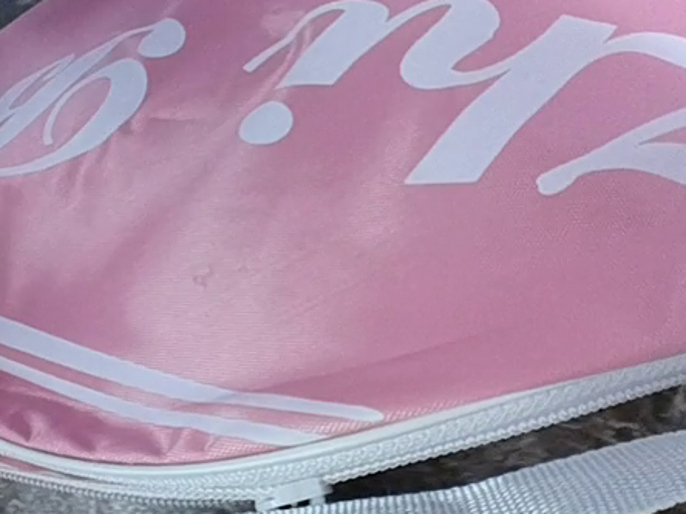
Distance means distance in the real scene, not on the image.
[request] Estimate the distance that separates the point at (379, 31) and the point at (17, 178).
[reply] Approximately 10.2 cm
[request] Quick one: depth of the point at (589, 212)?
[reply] Approximately 9.5 cm
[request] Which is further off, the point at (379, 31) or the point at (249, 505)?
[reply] The point at (379, 31)
